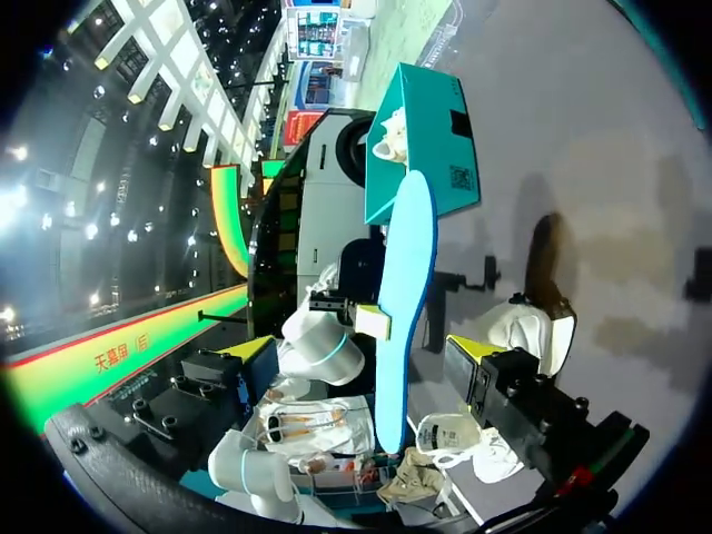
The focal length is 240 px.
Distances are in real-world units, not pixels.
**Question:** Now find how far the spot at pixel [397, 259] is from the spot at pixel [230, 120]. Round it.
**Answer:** 853 centimeters

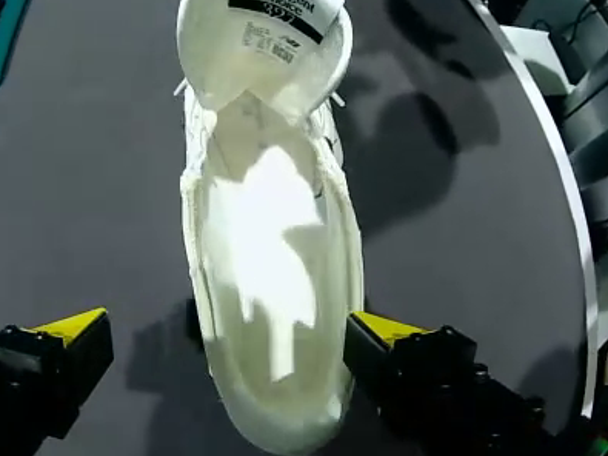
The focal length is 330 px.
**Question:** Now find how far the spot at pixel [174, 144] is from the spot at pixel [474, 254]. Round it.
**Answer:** 27 centimeters

